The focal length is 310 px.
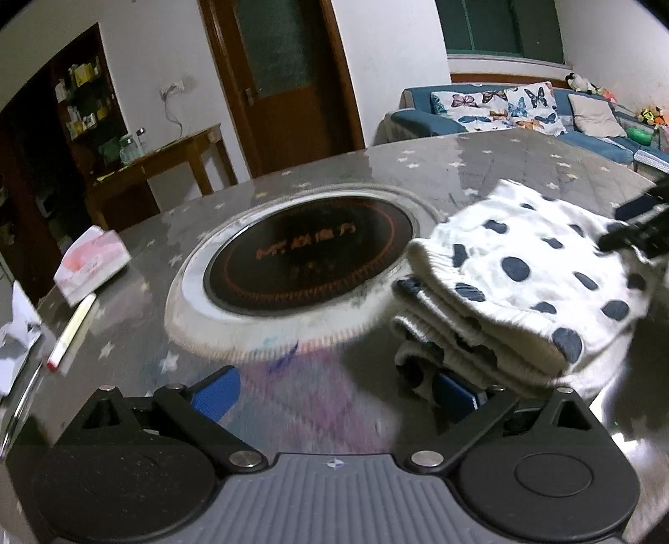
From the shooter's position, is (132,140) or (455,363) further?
(132,140)

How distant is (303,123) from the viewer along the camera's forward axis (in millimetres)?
2143

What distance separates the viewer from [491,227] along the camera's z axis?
20.0cm

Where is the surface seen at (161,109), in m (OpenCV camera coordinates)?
(-1.267, -1.338, 1.689)

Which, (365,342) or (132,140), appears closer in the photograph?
(365,342)

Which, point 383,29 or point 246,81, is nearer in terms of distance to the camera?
point 383,29

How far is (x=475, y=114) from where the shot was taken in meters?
1.732

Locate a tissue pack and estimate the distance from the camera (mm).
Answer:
[92,264], 336 mm

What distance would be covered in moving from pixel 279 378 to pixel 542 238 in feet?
0.685

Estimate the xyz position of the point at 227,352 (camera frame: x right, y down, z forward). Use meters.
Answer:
(-0.081, 0.043, 0.219)

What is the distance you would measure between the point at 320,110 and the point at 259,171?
2.227ft

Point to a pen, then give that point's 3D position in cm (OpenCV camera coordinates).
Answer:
(71, 335), at (-33.2, 5.2, 28.2)

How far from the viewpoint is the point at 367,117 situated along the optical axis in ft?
6.503

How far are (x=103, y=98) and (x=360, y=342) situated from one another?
9.220 feet

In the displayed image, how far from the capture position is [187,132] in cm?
184.6

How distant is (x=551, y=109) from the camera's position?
5.564 ft

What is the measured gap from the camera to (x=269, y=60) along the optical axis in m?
1.821

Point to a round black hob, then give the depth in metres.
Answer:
(310, 255), 0.308 metres

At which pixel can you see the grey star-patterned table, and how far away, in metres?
[418,168], 0.442 metres

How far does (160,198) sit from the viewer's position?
6.861 ft

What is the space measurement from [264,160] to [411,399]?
2.442 meters
